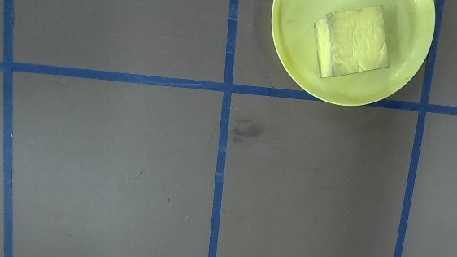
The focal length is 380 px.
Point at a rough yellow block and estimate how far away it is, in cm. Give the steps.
Location: (351, 43)
Endpoints: (317, 45), (385, 37)
Span in pixels = sqrt((385 - 317)^2 + (45 - 37)^2) = 68 px
Actual span: about 7.2 cm
Distance = focal length * actual span / span in pixels = 380 * 7.2 / 68 = 40.2 cm
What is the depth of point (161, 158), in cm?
44.1
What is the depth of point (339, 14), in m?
0.372
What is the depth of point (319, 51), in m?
0.418
